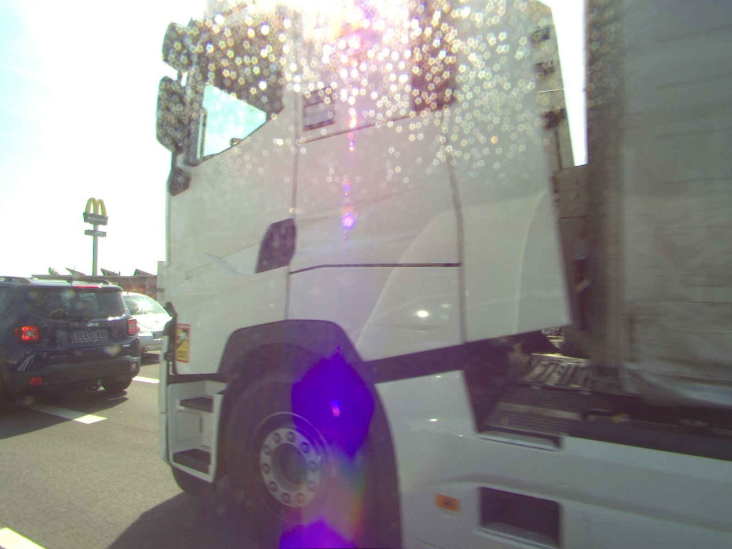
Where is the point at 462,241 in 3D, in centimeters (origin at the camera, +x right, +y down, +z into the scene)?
(43, -14, 207)

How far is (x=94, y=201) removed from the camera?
53500 millimetres

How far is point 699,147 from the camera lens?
1.64m

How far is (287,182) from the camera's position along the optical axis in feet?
8.25

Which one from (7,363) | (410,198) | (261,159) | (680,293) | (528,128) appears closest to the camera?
(680,293)

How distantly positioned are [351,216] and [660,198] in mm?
1308

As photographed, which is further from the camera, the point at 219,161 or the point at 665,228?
the point at 219,161

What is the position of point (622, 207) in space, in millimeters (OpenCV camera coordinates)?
(957, -239, 1751)

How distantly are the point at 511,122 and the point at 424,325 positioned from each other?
92 cm

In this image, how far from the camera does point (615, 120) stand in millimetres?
1790

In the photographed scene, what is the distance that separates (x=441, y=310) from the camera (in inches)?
82.6

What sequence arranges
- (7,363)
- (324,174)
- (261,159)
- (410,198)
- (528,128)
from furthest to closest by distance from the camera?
(7,363)
(261,159)
(324,174)
(410,198)
(528,128)

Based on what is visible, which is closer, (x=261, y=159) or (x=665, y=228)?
(x=665, y=228)

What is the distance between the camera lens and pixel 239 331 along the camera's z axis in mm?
2660

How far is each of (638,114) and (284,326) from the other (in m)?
1.81

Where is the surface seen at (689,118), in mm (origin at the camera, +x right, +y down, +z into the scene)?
(1119, -520, 1646)

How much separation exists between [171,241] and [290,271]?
3.49 ft

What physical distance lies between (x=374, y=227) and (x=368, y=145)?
1.30 feet

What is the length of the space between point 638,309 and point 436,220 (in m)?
0.87

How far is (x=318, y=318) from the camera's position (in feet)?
7.76

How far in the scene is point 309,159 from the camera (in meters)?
2.44

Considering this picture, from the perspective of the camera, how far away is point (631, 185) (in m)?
1.74

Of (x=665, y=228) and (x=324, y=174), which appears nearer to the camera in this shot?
(x=665, y=228)
